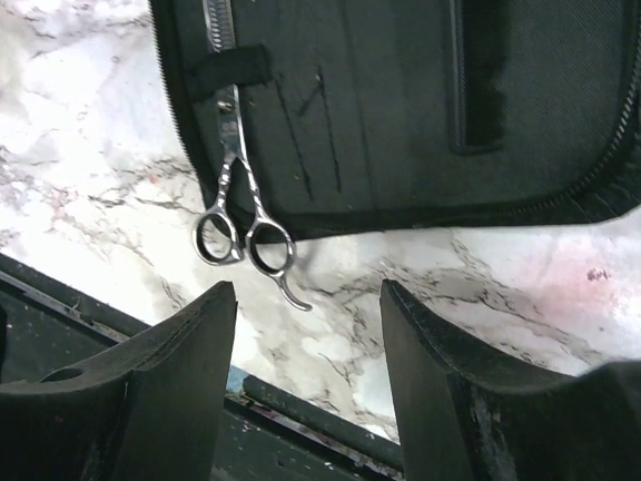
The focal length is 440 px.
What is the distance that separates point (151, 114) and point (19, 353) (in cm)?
23.4

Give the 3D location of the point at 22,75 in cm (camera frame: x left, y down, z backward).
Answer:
(18.9, -10.5, -27.4)

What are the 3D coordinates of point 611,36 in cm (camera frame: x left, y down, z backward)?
(-9.0, -6.3, -13.2)

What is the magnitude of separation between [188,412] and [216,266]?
0.474 ft

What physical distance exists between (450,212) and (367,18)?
8.3cm

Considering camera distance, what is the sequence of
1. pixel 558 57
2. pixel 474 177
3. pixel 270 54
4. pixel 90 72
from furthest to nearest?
1. pixel 90 72
2. pixel 270 54
3. pixel 474 177
4. pixel 558 57

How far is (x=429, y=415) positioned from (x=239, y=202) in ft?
0.488

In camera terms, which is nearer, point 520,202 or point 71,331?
point 520,202

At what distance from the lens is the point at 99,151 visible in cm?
25.8

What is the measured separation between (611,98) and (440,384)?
11.8cm

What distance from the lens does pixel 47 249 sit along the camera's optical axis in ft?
0.976

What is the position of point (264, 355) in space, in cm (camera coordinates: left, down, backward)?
(3.0, 6.1, -23.5)

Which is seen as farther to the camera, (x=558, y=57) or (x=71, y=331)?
(x=71, y=331)

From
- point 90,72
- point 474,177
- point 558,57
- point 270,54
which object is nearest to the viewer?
point 558,57

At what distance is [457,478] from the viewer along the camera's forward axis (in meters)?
0.069

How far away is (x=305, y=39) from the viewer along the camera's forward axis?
0.596 ft

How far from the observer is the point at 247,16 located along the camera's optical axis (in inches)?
7.43

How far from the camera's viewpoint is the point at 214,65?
194 millimetres

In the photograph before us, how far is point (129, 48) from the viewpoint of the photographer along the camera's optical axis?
0.765ft

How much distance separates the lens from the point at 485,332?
18.2 cm

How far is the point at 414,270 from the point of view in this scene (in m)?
0.190

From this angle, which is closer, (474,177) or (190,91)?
(474,177)

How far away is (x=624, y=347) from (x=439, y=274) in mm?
73
